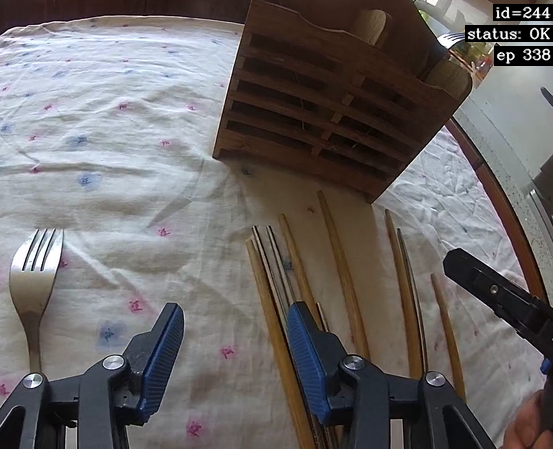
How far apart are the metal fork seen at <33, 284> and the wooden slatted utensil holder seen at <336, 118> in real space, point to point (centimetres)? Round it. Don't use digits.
Twenty centimetres
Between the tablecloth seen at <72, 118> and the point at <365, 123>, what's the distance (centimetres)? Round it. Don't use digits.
Twenty-two centimetres
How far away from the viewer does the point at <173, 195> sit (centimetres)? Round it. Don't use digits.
Seventeen centimetres
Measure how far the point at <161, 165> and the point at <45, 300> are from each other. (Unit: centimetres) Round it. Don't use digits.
Eleven centimetres
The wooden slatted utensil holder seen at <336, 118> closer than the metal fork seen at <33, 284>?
No
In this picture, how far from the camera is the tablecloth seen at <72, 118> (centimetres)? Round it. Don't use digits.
Seventeen centimetres
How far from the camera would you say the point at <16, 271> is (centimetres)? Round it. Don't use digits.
Nine centimetres
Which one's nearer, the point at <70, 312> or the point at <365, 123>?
The point at <70, 312>
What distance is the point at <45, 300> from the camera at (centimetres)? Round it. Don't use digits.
Ten centimetres
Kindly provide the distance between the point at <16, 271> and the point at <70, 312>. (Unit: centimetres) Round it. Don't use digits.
Four centimetres
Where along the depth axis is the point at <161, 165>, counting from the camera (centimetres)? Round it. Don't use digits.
Eighteen centimetres
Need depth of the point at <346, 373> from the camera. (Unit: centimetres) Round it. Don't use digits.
Seven centimetres
